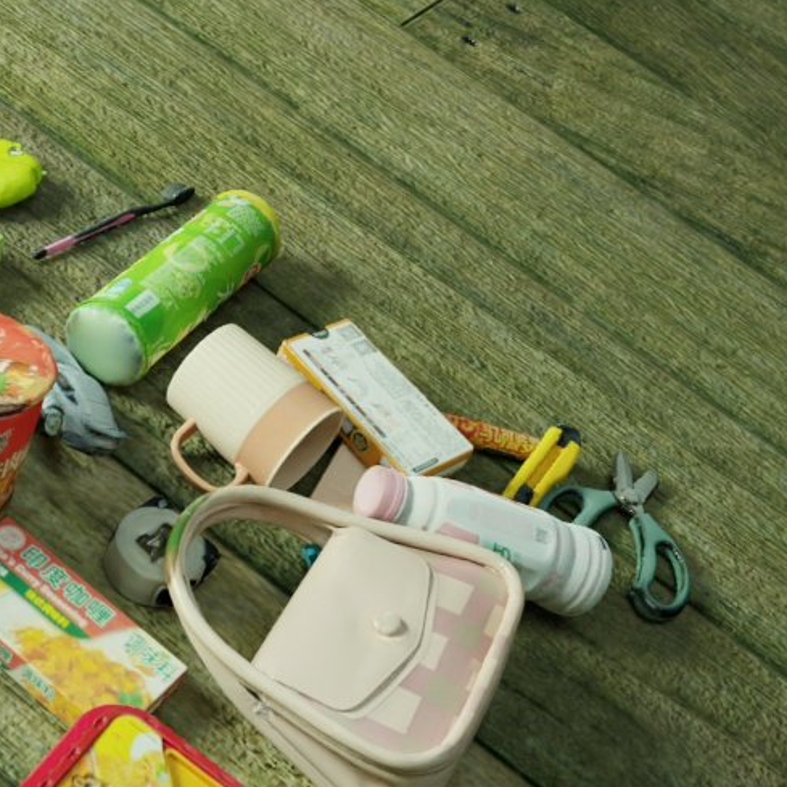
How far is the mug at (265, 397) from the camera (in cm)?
107.7
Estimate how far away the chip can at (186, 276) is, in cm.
114.9
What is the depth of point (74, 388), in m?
1.03
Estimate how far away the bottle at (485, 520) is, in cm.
105.8
